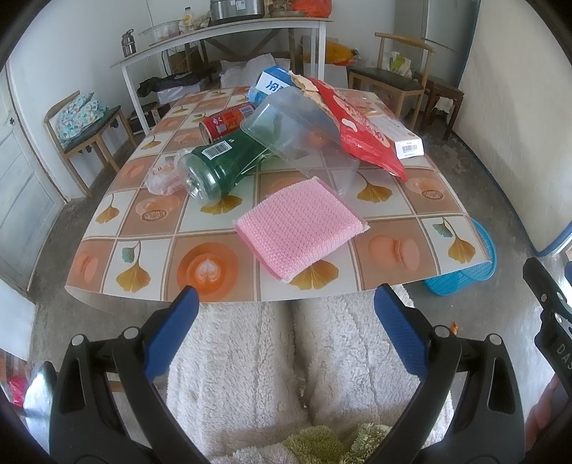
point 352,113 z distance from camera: 0.246 m
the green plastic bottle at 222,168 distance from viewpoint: 0.231 m
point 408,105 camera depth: 1.263 m
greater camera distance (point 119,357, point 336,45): Point 336,45
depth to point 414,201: 0.261 m
